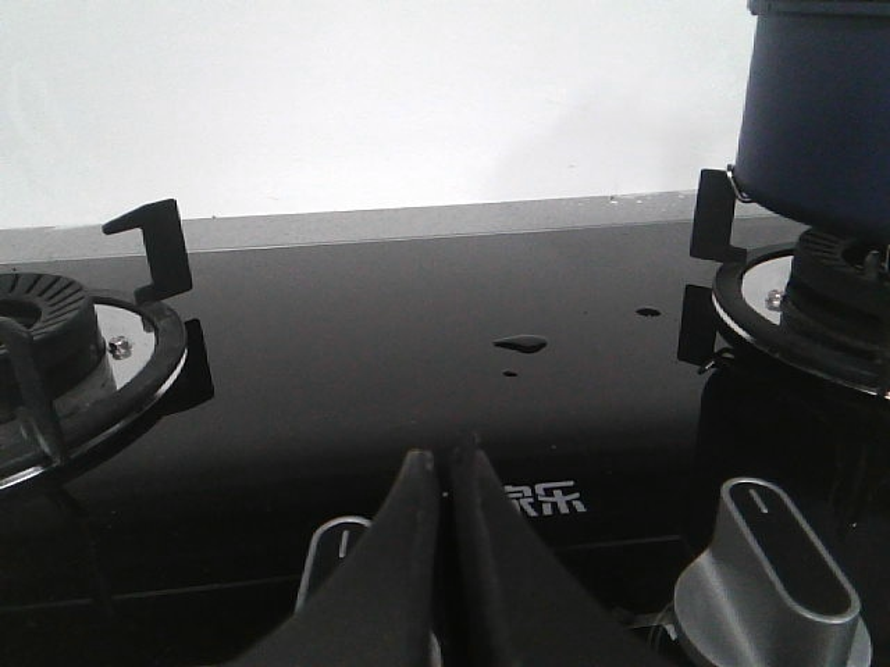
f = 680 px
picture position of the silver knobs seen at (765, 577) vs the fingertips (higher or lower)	lower
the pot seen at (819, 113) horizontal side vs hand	right
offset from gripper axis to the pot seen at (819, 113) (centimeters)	right: 14.6; up: 4.8
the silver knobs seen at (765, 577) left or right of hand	right
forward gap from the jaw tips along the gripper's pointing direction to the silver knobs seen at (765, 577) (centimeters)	1.8
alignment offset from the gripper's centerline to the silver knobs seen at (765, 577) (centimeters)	right: 6.8; down: 3.3
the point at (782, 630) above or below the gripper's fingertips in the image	below
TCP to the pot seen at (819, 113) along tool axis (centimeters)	17.5
